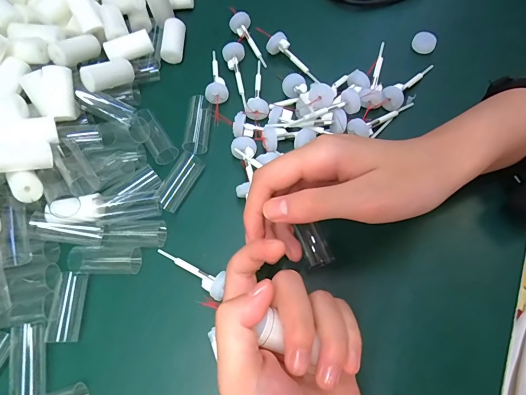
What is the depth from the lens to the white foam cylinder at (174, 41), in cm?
34.4
